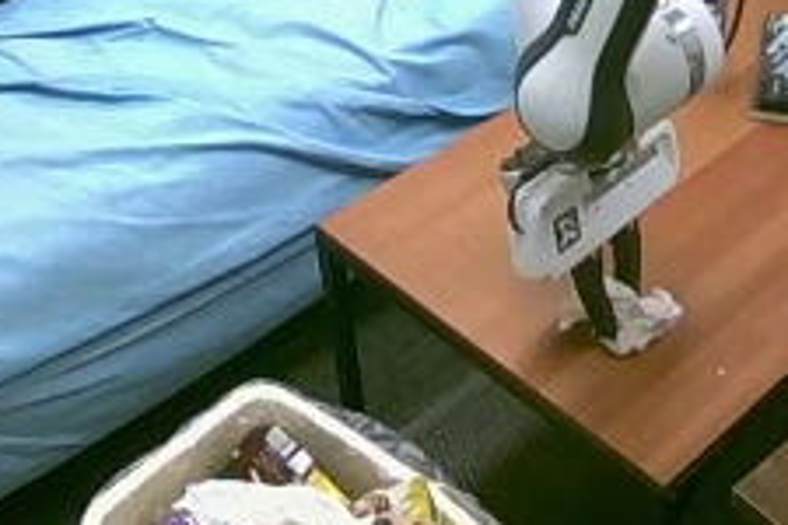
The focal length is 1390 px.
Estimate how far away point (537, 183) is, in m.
1.119
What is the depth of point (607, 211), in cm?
117.2
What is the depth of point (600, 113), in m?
0.974
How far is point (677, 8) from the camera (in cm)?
105.0
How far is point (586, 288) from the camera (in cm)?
118.3
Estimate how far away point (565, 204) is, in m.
1.131
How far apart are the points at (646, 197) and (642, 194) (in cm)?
0.6
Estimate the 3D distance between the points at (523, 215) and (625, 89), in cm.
18.8
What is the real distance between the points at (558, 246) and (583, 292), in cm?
8.3
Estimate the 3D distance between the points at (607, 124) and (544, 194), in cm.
15.3
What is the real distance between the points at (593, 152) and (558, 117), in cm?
3.6
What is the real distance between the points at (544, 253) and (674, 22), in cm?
21.9
